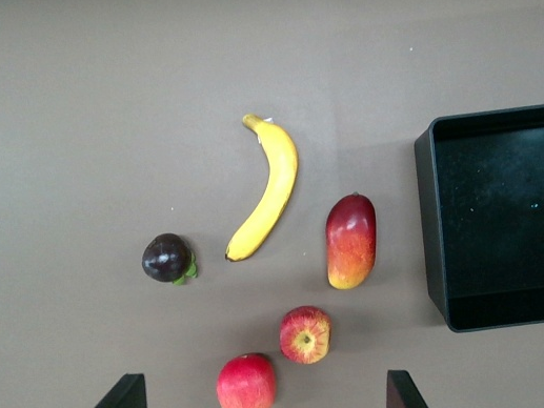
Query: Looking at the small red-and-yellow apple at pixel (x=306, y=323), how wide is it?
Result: 0.061 m
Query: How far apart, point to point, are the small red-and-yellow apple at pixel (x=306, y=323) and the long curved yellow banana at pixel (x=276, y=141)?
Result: 0.230 m
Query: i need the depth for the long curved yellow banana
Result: 0.513 m
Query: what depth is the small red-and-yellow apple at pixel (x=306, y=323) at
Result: 0.504 m
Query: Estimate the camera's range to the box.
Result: 0.537 m
